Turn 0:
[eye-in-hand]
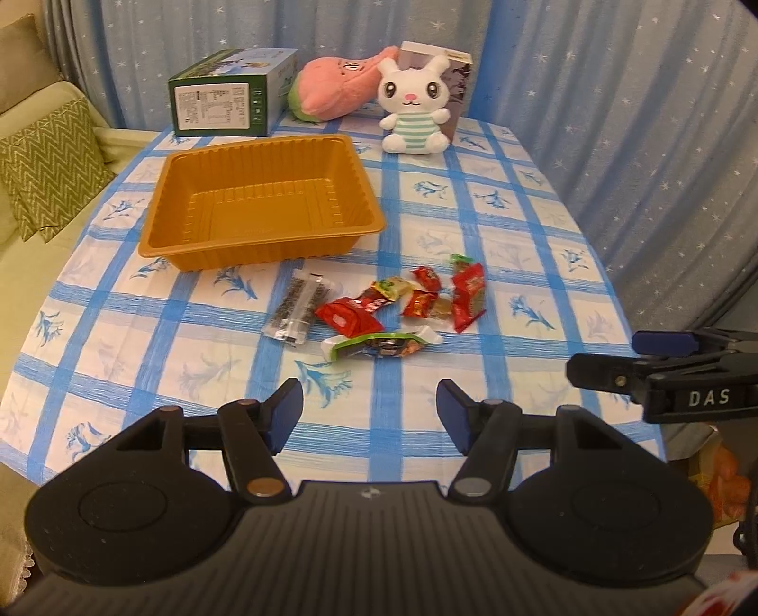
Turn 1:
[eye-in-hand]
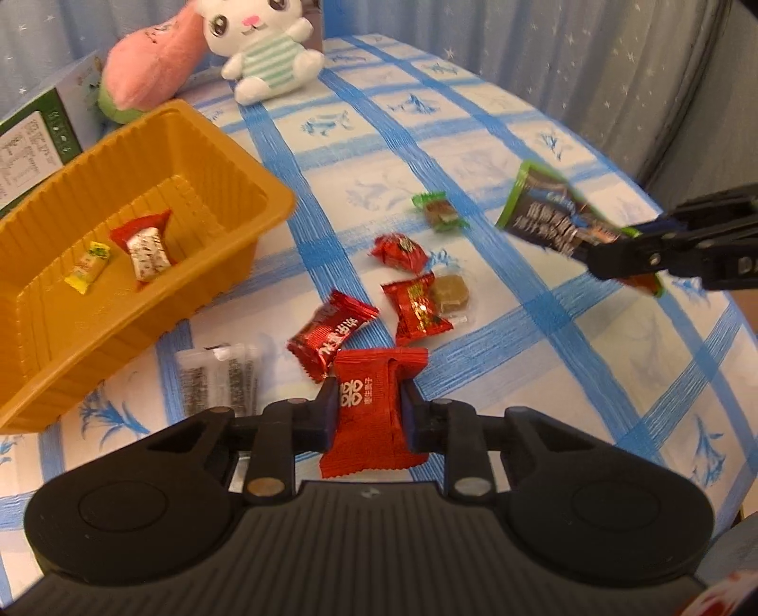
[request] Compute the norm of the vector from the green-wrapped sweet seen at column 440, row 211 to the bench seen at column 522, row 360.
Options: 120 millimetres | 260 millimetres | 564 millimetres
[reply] 120 millimetres
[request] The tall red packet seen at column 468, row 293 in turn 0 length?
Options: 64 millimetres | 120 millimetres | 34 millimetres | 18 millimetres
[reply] 64 millimetres
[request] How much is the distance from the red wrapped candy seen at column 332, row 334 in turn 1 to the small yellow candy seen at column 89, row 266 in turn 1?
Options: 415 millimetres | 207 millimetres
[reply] 207 millimetres
